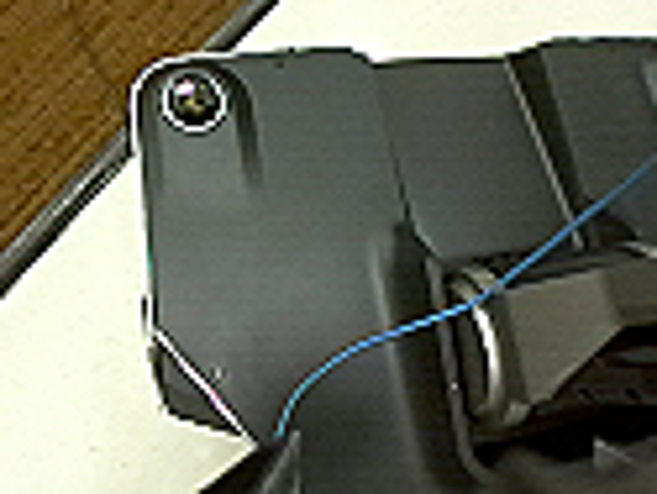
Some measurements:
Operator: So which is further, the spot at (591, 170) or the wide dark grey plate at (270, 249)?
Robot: The spot at (591, 170).
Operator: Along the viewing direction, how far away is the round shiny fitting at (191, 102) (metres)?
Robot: 0.422 metres.
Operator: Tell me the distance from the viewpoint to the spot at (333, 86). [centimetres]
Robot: 45.2 centimetres.
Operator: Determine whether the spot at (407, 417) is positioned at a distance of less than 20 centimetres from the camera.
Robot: No.
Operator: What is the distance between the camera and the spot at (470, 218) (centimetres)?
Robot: 48.0 centimetres.
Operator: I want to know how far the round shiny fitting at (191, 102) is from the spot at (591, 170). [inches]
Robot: 15.9 inches.
